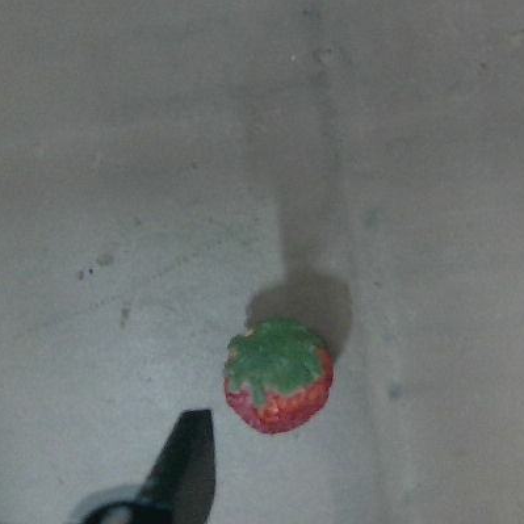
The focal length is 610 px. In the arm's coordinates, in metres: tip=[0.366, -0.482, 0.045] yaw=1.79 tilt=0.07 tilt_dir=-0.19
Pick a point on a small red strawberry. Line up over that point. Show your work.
Small red strawberry: pixel (279, 367)
Where the gripper would land: (374, 381)
Error right in the image ~ -0.027 m
Error up in the image ~ 0.014 m
Image right, in the arm's axes = (cos(yaw), sin(yaw)) = (cos(1.79), sin(1.79)) = (-0.217, 0.976)
Image up, in the arm's axes = (-sin(yaw), cos(yaw)) = (-0.976, -0.217)
Move = error right * image right + error up * image up = -0.027 * (-0.217, 0.976) + 0.014 * (-0.976, -0.217) = (-0.008, -0.029) m
New position = tip + move = (0.366, -0.482) + (-0.008, -0.029) = (0.358, -0.511) m
Distance to move = sqrt((-0.008)**2 + (-0.029)**2) = 0.030 m
Already lined up (within 0.02 m)? 0.030 >= 0.02, so no
